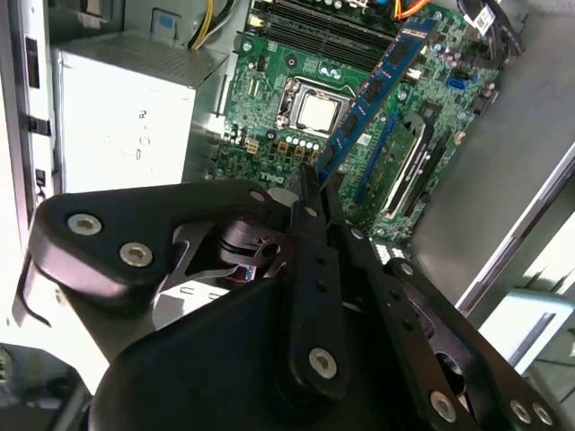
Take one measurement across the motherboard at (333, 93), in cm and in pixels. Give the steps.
Physical span ≈ 24.6 cm
Edge pixels: (238, 58), (463, 143)
Span in pixels = sqrt((463 - 238)^2 + (143 - 58)^2) = 241 px
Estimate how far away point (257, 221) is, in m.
0.11
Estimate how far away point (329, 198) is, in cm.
14.3
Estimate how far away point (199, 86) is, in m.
0.22
